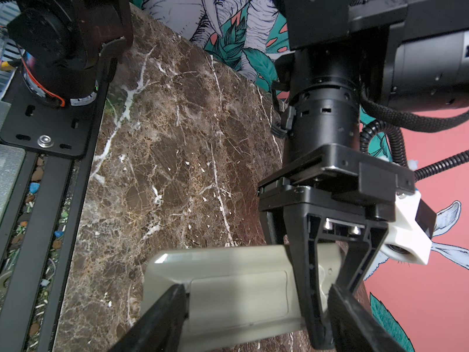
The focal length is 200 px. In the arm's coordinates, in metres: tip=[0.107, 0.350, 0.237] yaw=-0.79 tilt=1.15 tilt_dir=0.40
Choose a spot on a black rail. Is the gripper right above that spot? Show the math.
Black rail: at (36, 213)
Going straight down, the gripper lands at: (233, 297)
Offset right in the image ≈ -0.118 m
Offset up in the image ≈ 0.081 m
Image right, in the arm's axes = (cos(yaw), sin(yaw)) = (cos(-0.79), sin(-0.79)) = (0.704, -0.710)
Image up, in the arm's axes = (-sin(yaw), cos(yaw)) = (0.710, 0.704)
Move = offset right × image right + offset up × image up = -0.118 × (0.704, -0.710) + 0.081 × (0.710, 0.704) = (-0.026, 0.141) m
Target = tip + move = (0.107, 0.350) + (-0.026, 0.141) = (0.081, 0.491) m
Length of the move = √((-0.026)² + 0.141²) = 0.143 m
Lined up (within 0.02 m)? 0.143 ≥ 0.02, so no
